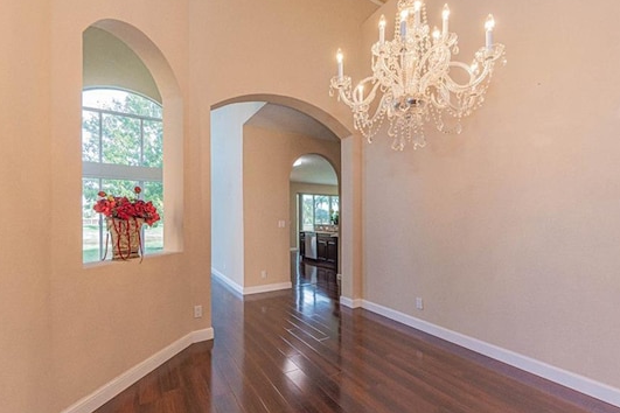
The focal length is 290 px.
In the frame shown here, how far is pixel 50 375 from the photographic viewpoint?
161cm

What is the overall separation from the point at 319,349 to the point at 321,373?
445 millimetres

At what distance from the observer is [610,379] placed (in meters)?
2.00

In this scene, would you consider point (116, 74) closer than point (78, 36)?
No

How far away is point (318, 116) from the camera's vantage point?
3.99m

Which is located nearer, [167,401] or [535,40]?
[167,401]

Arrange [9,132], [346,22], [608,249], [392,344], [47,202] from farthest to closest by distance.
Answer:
[346,22], [392,344], [608,249], [47,202], [9,132]

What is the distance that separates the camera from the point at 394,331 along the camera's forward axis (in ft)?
10.6

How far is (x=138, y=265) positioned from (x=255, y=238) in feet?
9.06

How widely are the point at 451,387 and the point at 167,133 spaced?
130 inches

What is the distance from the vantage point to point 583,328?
6.96 feet

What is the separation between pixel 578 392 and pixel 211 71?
4.12 metres

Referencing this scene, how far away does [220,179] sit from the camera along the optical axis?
236 inches

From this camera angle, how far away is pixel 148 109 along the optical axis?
20.3 feet

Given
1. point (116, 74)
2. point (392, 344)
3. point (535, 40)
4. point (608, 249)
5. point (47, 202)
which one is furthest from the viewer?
point (116, 74)

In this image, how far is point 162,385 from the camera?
213cm

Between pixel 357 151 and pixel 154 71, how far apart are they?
8.62 ft

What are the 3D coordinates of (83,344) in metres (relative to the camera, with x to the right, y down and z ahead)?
(-1.47, 0.90, 1.82)

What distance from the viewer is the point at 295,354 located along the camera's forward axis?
266cm

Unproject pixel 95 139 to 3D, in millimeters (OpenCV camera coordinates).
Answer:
(-4252, -1315, 5659)

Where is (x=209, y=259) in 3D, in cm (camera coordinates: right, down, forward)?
(-106, 57, 302)

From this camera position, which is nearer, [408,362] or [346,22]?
[408,362]

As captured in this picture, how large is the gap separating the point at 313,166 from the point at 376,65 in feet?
21.8
